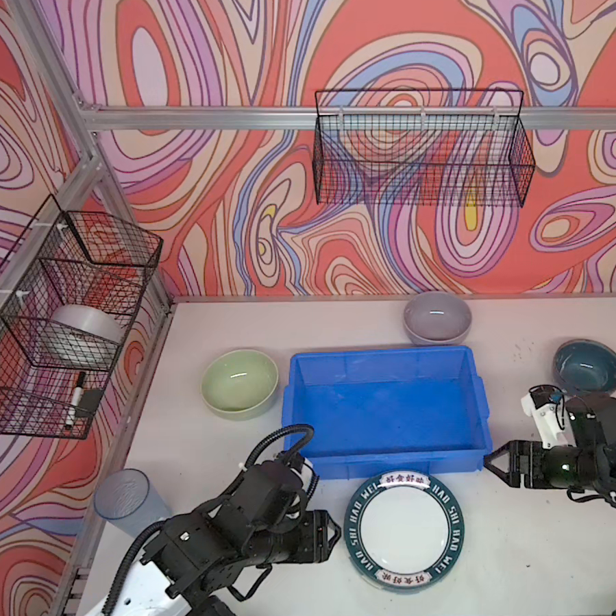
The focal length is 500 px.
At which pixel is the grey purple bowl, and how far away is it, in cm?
(439, 318), 115.8 cm
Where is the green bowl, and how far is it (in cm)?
(236, 384), 105.3 cm
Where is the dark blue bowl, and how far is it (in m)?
(578, 362), 1.075 m
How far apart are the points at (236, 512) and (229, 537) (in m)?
0.03
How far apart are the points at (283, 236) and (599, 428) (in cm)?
80.4
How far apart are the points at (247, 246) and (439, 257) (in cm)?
45.3
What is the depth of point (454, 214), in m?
1.12
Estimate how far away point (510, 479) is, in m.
0.71
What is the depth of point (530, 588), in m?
0.83
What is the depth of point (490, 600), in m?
0.81
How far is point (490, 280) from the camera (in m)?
1.25
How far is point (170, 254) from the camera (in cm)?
117.6
